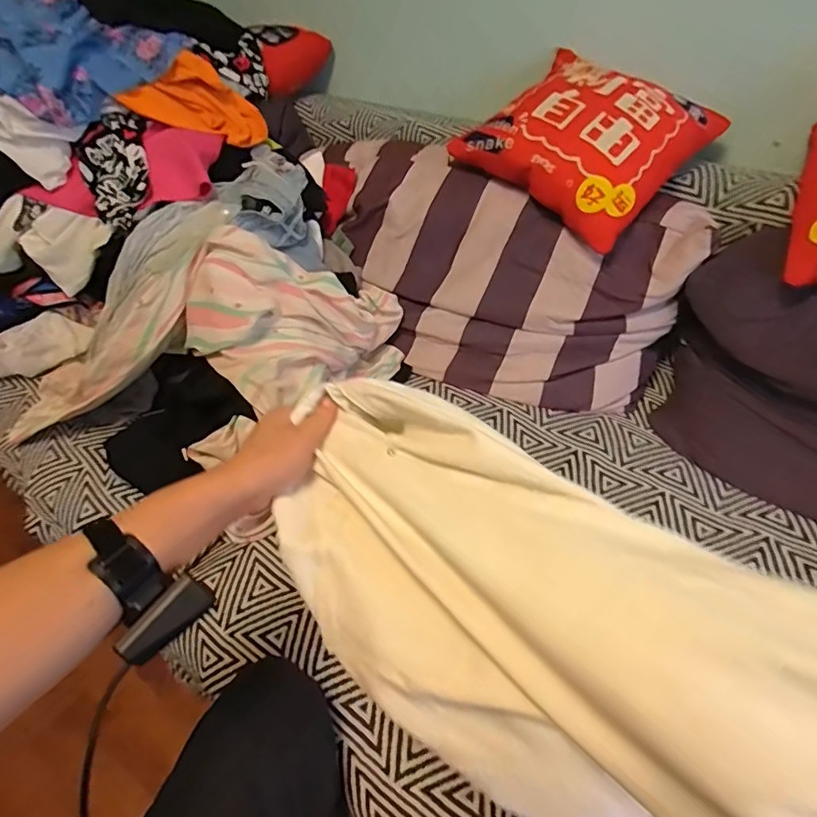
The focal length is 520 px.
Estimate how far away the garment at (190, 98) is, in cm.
104.2
